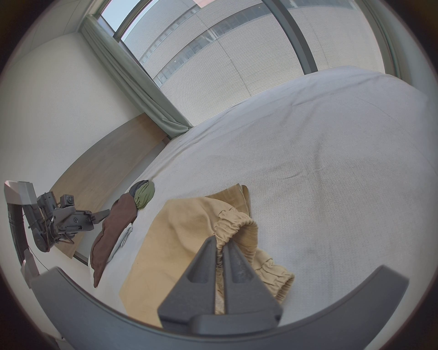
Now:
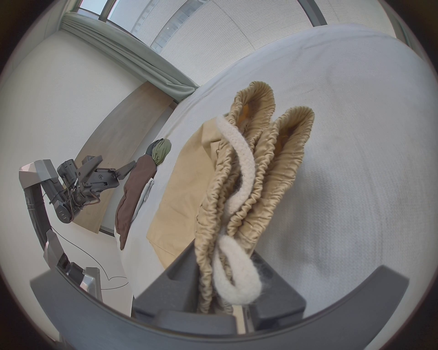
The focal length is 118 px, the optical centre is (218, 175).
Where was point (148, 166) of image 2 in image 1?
[129, 208]
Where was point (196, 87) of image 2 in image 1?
[190, 127]
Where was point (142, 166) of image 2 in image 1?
[124, 205]
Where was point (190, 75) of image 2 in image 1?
[185, 114]
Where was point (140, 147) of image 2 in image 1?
[126, 180]
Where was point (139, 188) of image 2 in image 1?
[117, 231]
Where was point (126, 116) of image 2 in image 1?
[117, 144]
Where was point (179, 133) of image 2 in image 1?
[163, 180]
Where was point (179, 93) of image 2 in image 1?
[173, 130]
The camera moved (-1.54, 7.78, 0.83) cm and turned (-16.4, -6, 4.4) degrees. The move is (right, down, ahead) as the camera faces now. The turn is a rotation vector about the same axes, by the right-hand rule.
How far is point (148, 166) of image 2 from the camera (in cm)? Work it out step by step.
In image 1: (129, 208)
Lens distortion: too large to triangulate
Depth ≈ 46.3 cm
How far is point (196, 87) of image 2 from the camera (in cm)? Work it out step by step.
In image 1: (190, 127)
Lens distortion: too large to triangulate
Depth ≈ 103.8 cm
